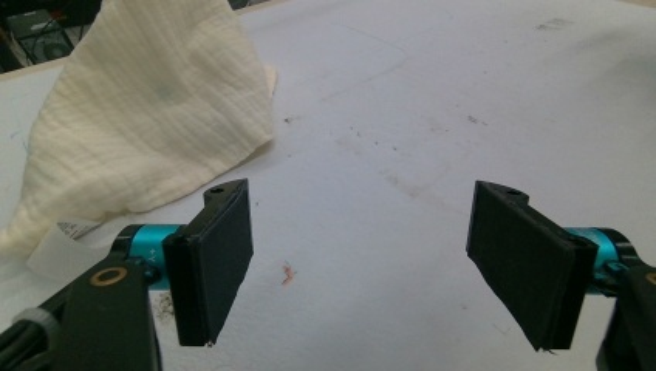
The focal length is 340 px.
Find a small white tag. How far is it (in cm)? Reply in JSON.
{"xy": [67, 235], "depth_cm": 18.5}
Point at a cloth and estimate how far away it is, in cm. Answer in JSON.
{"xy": [146, 116], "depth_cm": 22.2}
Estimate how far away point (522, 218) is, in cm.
8.1
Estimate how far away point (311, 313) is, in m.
0.16
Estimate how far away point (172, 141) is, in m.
0.23
